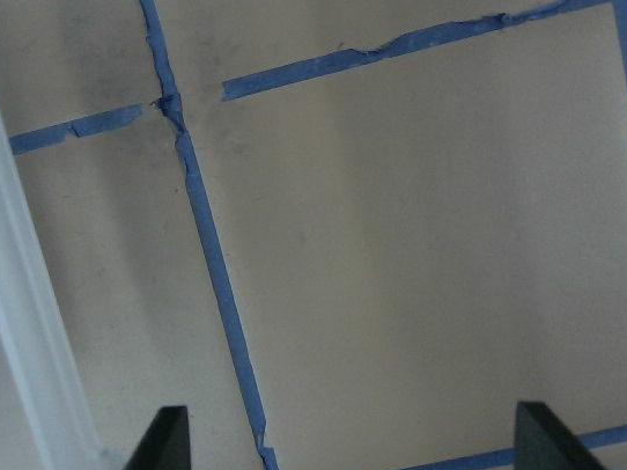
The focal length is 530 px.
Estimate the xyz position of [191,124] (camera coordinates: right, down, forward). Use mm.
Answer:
(-66, -60, 288)

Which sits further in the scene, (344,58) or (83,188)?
(83,188)

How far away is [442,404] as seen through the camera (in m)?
0.309

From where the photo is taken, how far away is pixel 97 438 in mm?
325

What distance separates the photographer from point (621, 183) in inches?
11.07

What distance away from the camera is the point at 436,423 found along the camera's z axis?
0.311 m

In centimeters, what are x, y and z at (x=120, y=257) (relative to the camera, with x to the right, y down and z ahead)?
(-10.9, 1.3, 30.4)

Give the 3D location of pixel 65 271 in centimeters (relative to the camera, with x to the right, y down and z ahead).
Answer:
(-14.2, 2.1, 30.7)

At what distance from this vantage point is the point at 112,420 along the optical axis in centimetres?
32.2

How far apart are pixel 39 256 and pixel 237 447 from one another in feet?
0.525

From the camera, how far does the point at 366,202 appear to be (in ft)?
0.953

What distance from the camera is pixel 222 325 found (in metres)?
0.308

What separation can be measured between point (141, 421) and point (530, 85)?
11.40 inches

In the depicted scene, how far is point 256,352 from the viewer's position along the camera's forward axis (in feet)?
1.015

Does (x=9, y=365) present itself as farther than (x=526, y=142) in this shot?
Yes

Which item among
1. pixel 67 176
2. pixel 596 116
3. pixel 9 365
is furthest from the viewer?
pixel 9 365

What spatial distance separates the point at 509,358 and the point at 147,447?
233mm

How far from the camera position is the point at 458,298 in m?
0.297

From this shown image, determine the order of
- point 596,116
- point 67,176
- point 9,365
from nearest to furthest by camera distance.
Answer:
point 596,116, point 67,176, point 9,365

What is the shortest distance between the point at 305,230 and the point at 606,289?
0.548ft

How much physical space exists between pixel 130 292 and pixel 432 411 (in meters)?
0.186

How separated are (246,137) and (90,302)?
13.2cm
